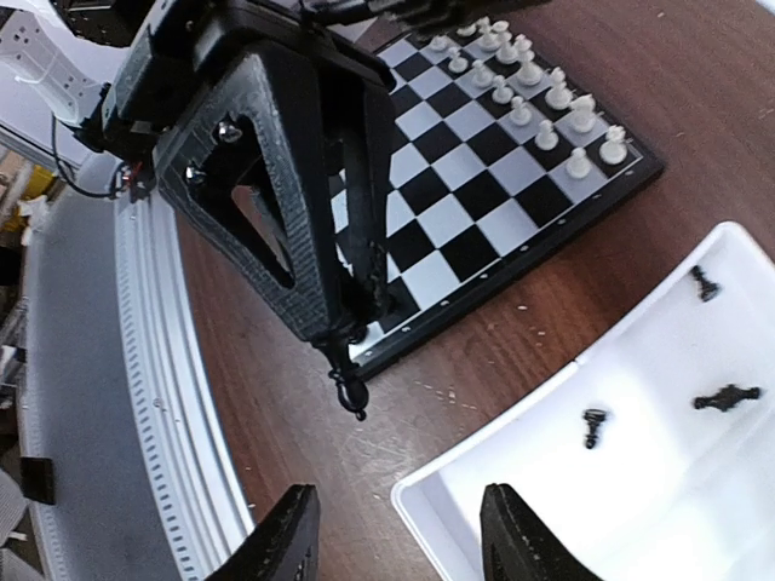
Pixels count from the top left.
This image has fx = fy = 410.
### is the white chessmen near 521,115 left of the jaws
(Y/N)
N

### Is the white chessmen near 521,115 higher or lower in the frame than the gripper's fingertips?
higher

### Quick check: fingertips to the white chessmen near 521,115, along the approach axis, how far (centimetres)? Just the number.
24.8

